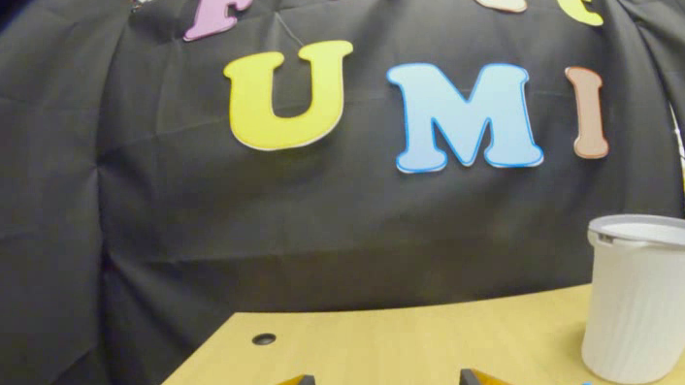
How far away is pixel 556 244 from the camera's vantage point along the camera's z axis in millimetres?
662

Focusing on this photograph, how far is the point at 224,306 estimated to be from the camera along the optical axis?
0.732 metres

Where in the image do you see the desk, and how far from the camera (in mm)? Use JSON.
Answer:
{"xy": [345, 348], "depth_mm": 531}

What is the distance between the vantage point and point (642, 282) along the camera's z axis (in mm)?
241

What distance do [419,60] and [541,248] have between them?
0.628m

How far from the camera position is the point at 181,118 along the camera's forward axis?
0.742 meters

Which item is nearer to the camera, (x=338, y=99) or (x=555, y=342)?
(x=555, y=342)

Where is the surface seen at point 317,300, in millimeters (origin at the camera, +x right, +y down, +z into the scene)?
(-66, 295, 713)

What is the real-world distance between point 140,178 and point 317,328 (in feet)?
2.191

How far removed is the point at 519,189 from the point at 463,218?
0.171 metres

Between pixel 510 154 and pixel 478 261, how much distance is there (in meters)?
0.312

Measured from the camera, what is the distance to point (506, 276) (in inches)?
26.50

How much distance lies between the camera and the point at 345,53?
71.0cm

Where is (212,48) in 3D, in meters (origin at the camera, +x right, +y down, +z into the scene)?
(-0.377, -0.473, 0.744)

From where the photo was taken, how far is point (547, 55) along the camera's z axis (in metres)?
0.665

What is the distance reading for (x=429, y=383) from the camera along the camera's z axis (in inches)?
15.04

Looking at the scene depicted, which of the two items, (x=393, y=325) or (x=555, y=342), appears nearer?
(x=555, y=342)
